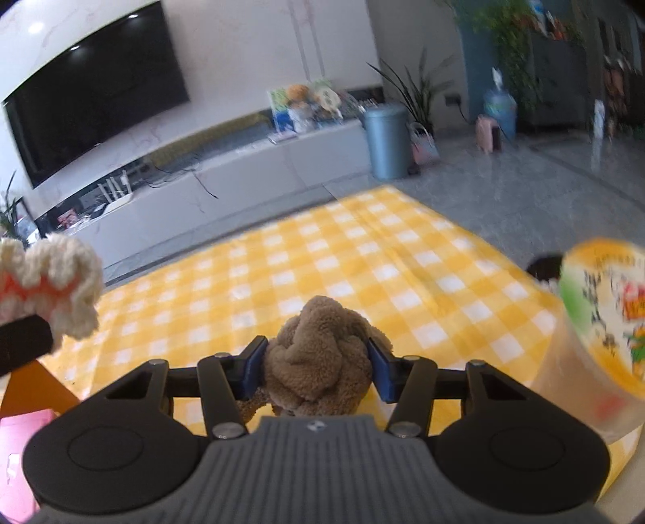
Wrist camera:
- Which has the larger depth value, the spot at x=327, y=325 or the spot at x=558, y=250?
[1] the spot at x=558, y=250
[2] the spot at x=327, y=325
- 1
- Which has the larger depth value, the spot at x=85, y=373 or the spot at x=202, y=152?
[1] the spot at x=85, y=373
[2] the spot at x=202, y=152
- 2
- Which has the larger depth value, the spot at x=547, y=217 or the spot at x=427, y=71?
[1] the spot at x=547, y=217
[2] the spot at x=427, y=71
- 2
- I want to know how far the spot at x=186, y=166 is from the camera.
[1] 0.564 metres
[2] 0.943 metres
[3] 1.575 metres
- 3
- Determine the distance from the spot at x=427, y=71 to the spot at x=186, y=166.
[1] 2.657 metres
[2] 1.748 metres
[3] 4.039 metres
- 2
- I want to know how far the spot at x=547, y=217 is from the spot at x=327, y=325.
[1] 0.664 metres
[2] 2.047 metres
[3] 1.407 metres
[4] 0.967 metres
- 3
